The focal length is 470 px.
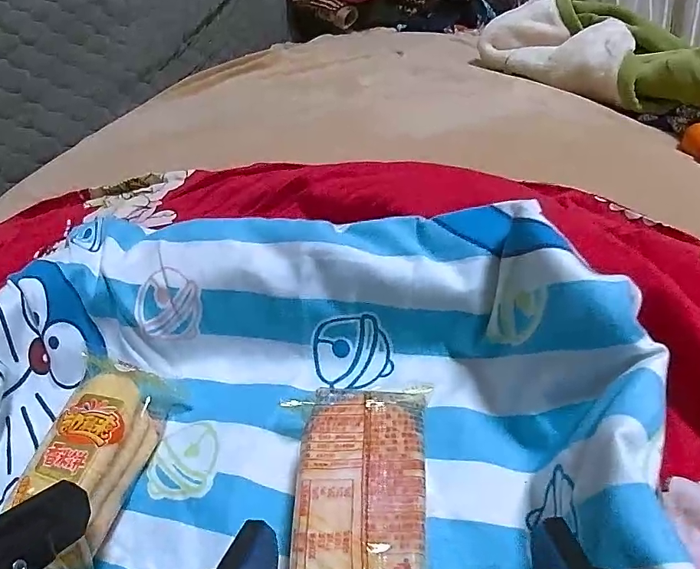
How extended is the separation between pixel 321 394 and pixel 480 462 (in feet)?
0.22

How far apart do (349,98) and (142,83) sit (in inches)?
21.62

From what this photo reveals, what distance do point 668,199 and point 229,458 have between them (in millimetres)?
398

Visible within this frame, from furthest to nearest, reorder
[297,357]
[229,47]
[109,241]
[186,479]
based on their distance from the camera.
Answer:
[229,47]
[109,241]
[297,357]
[186,479]

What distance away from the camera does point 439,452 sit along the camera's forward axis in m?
0.16

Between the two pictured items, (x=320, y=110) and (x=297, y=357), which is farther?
(x=320, y=110)

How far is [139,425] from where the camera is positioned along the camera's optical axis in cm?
16.9

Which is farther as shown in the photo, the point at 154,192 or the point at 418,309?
the point at 154,192

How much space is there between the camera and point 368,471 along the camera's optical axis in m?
0.13

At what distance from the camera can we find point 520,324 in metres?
0.16

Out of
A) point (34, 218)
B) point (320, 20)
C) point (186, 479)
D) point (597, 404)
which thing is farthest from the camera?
point (320, 20)

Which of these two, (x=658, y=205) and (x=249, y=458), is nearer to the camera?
(x=249, y=458)

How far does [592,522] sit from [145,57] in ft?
3.54

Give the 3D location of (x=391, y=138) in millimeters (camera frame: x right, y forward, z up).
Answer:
(36, 447, 145)

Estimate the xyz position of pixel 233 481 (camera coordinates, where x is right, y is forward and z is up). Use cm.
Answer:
(-4.4, 15.7, -6.9)

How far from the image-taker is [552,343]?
144mm

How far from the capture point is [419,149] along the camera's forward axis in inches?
16.48

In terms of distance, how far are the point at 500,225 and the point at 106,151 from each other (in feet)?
1.88

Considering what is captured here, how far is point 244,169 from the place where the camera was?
1.122 ft

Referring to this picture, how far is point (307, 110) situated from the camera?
0.56 meters

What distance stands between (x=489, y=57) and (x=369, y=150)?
0.51 m

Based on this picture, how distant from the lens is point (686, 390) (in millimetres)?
154

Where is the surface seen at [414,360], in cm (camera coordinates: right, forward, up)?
(2.6, 18.8, -3.1)
